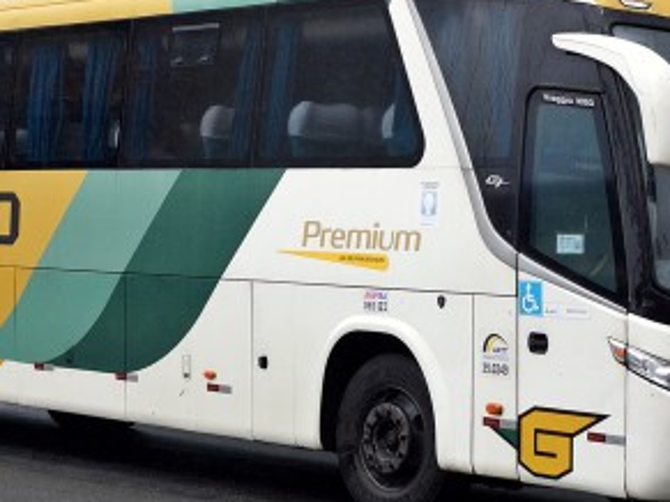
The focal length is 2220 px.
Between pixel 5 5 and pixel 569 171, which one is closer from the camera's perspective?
pixel 569 171

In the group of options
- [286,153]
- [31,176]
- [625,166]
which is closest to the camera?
[625,166]

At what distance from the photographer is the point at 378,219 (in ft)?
45.1

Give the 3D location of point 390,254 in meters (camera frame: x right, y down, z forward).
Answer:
(0.34, 0.02, 13.64)

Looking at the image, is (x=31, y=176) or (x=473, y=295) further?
(x=31, y=176)

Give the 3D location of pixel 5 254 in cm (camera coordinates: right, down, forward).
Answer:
(-257, 3, 1740)

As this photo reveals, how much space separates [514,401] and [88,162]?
16.1 feet

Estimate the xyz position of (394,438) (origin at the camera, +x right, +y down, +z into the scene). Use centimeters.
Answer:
(37, 116, 1377)

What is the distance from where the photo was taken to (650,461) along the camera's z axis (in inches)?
470

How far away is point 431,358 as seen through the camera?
43.8ft

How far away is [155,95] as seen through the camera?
51.9 feet

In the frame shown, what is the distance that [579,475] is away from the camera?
12.4 metres

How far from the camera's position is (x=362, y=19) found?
46.0ft

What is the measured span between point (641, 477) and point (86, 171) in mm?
5978

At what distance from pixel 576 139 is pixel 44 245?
5698 millimetres

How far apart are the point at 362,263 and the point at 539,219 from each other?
5.19 feet

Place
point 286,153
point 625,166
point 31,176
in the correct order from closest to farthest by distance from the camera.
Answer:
point 625,166 < point 286,153 < point 31,176

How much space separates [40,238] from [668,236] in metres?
6.35

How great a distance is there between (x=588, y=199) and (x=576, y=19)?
1037mm

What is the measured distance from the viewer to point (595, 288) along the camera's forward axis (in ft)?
40.3

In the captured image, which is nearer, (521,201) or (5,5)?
(521,201)

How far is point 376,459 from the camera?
546 inches

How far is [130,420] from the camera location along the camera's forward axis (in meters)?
16.0
